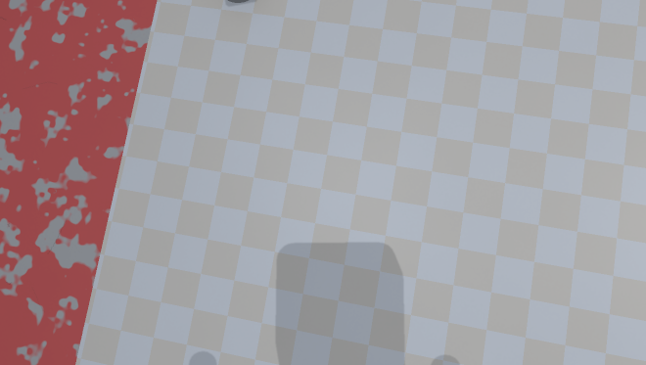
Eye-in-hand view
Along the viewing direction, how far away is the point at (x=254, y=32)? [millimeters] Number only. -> 165
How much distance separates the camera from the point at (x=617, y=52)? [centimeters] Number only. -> 15.7
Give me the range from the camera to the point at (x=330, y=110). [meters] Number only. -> 0.160
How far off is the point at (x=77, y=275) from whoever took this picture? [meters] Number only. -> 0.159
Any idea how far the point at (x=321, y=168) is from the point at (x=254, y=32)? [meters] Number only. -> 0.054
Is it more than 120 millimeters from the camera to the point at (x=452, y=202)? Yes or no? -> yes
